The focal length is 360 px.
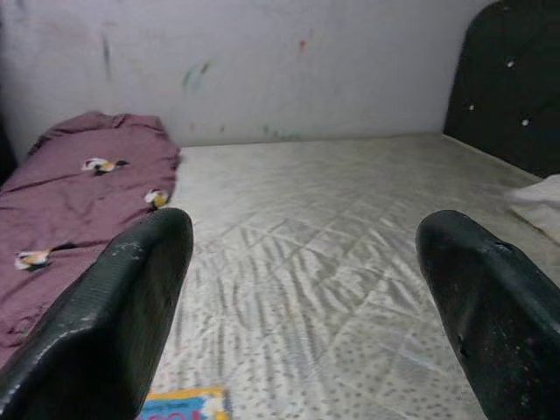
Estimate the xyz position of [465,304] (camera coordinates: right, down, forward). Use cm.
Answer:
(4.0, 2.1, 7.8)

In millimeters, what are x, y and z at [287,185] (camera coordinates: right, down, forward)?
(19, -76, 1138)

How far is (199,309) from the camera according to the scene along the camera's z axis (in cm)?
65.5

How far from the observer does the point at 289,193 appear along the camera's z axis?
1.085 m

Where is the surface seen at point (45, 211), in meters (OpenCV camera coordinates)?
(-0.609, 0.004, 0.922)

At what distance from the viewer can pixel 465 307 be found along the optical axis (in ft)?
0.254

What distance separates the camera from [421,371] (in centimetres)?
54.4

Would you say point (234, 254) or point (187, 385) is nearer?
point (187, 385)

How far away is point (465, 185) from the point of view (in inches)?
45.84

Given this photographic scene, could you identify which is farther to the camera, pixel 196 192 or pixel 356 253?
pixel 196 192

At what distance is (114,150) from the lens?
1214 millimetres

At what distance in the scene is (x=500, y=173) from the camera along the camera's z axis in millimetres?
1263

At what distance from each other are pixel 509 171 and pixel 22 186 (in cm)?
158.3

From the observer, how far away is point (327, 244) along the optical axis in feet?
2.771

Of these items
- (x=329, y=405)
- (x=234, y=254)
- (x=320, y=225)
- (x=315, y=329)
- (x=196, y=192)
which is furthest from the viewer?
(x=196, y=192)

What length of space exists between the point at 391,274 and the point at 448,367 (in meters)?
0.229

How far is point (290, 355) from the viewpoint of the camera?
0.568 m

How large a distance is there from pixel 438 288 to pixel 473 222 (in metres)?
0.018

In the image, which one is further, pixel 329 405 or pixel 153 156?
pixel 153 156

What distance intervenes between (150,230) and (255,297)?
0.626 metres

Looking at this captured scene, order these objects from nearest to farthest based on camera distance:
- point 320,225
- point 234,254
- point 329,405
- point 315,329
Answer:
point 329,405 < point 315,329 < point 234,254 < point 320,225

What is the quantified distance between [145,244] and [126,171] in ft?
3.811

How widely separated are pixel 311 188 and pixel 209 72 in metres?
0.643
